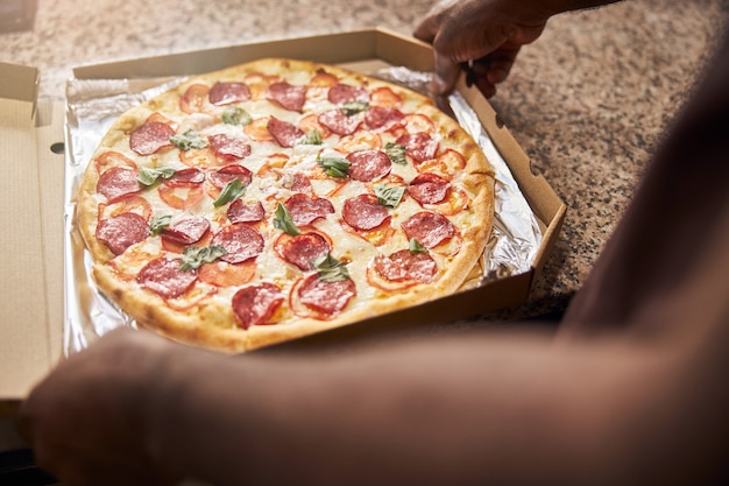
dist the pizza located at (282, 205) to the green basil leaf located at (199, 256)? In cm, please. 7.8 centimetres
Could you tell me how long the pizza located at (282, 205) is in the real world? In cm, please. 32.3 centimetres
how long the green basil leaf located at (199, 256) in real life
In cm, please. 3.4 centimetres
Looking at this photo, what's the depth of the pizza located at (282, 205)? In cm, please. 82.1 centimetres
